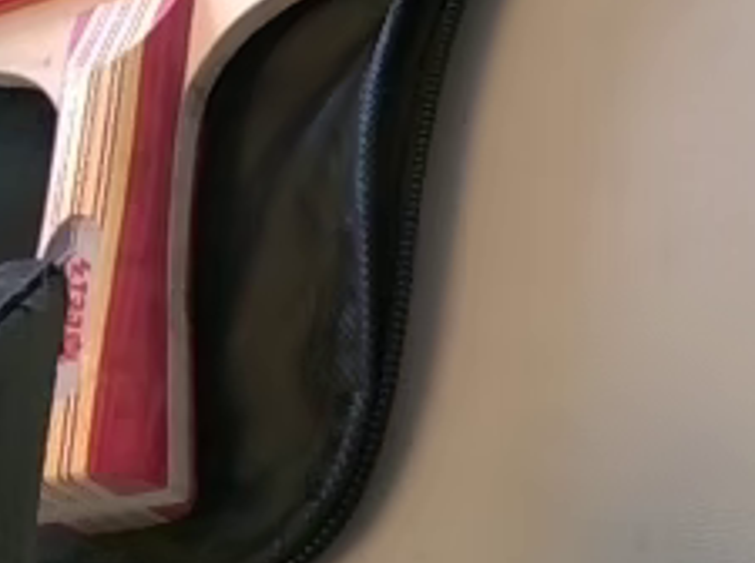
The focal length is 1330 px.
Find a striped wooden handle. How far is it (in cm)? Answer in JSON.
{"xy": [115, 464], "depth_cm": 18.8}
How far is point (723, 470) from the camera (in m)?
0.169
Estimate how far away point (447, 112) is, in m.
0.218
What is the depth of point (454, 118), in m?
0.217
